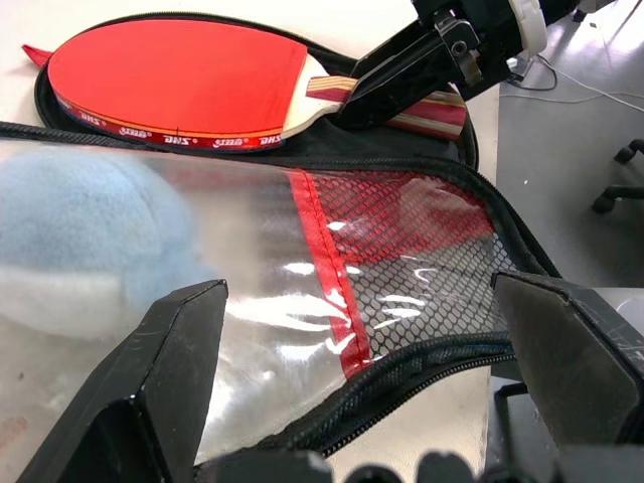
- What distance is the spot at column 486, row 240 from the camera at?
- 19.4 cm
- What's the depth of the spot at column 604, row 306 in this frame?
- 7.3 cm
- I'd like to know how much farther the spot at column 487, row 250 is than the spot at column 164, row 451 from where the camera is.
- 12.8 cm
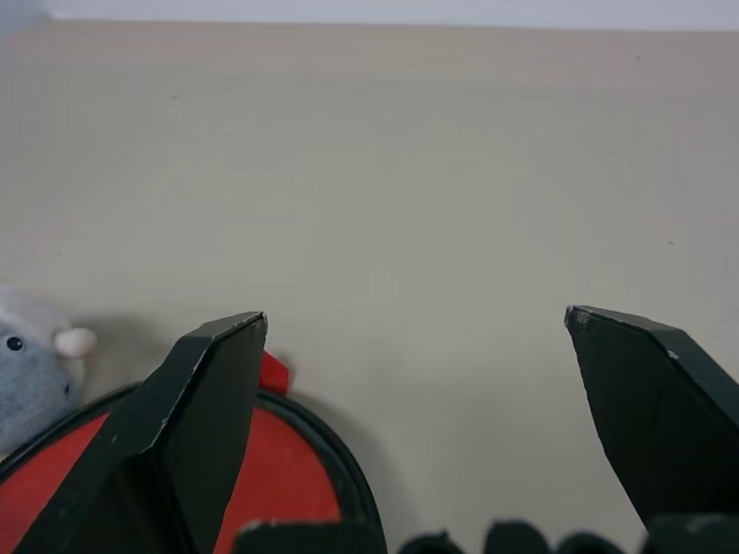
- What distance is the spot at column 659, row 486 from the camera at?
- 7.2 cm
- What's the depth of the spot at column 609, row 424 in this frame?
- 8.5 cm
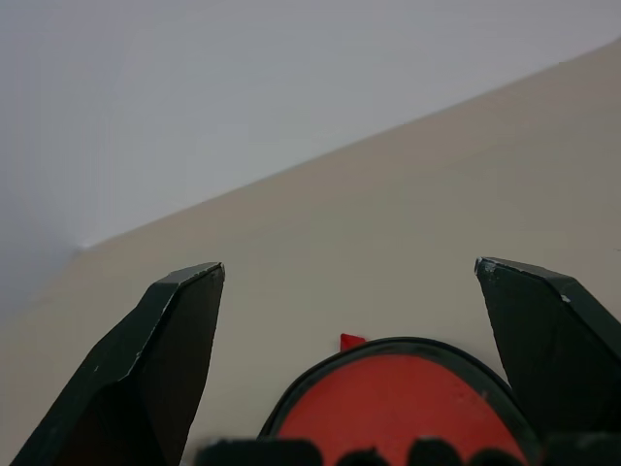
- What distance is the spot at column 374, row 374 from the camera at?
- 23.7 cm
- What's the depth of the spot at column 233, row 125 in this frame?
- 60.2 cm
